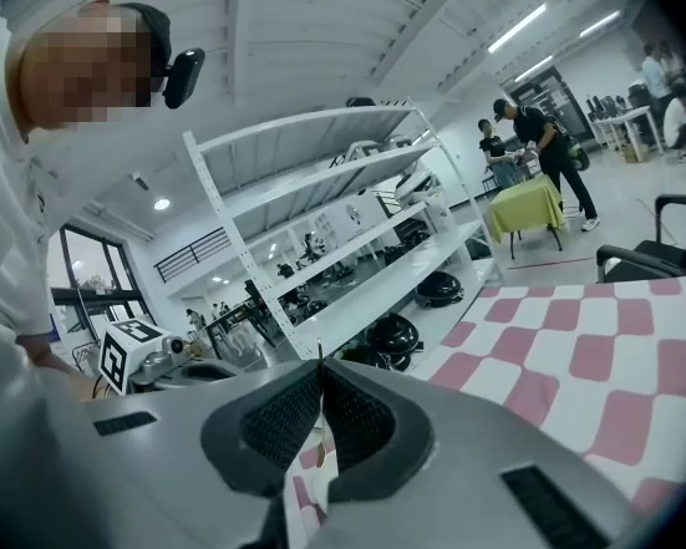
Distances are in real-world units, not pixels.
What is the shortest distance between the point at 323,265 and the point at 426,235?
173.6 cm

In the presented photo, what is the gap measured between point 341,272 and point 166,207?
18.355ft

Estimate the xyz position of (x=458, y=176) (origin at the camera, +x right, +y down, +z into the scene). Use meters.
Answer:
(1.124, -0.921, 1.552)

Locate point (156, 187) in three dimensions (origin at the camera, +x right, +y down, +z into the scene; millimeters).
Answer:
(-4662, -2204, 3154)

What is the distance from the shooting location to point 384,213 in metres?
4.022

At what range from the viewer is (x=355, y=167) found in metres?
1.042

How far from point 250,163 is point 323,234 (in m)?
4.506

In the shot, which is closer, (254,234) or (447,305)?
(254,234)

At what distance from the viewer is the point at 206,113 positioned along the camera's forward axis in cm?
112.0

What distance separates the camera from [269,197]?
0.821 metres

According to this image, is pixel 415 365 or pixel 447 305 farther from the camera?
pixel 447 305

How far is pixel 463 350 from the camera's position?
0.334 metres

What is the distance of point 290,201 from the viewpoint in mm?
1100

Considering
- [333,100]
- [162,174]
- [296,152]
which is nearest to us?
[296,152]

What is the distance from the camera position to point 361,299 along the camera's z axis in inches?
51.96

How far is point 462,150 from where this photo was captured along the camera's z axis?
393.9 centimetres

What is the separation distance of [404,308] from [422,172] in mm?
1228
